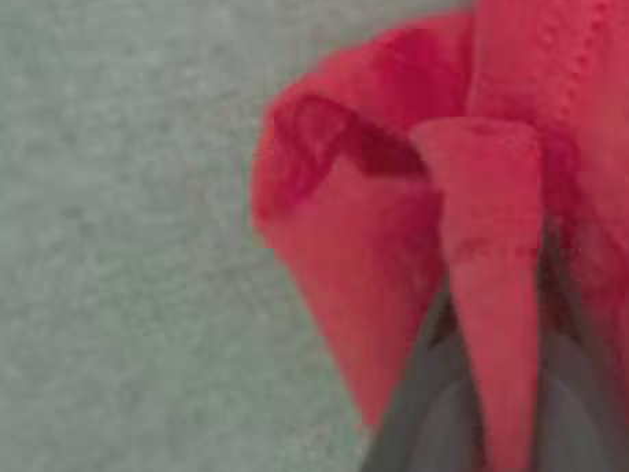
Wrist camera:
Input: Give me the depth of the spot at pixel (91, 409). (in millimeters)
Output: 143mm
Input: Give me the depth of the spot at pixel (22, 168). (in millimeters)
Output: 130mm
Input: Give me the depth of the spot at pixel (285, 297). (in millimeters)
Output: 136mm
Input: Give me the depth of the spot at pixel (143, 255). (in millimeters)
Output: 133mm
